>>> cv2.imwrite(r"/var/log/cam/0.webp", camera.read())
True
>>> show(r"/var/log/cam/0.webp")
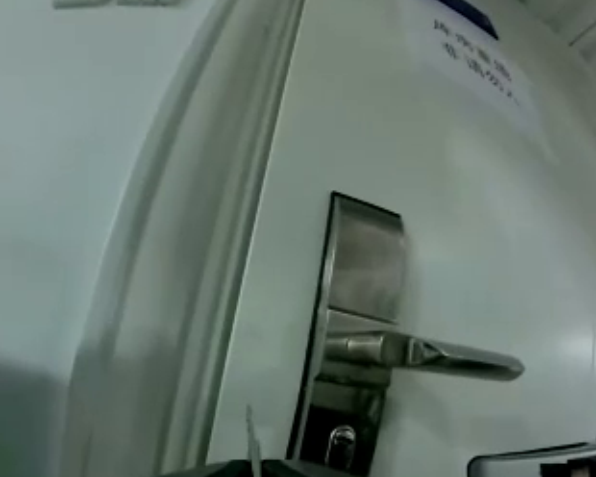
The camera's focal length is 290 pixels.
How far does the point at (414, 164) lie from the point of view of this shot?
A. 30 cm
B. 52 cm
A. 30 cm
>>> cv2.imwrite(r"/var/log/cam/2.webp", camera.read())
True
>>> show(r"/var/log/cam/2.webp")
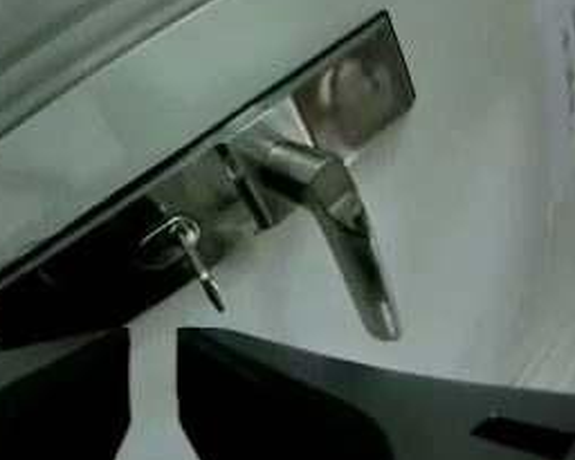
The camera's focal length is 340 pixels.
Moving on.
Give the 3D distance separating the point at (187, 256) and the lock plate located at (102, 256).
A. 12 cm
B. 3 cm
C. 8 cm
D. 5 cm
D. 5 cm
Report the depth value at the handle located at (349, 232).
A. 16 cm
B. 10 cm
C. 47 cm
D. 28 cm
A. 16 cm
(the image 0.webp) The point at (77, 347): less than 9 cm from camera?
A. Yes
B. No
B. No
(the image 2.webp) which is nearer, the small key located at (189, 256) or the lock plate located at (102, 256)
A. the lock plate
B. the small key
A. the lock plate
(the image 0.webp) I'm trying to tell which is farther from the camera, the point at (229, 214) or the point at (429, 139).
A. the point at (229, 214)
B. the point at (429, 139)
B. the point at (429, 139)
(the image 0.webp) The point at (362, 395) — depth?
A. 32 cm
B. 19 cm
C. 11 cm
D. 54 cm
B. 19 cm
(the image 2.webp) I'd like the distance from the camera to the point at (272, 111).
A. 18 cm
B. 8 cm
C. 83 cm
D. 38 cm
A. 18 cm
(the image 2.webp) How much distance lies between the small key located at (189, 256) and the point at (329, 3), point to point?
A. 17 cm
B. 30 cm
A. 17 cm
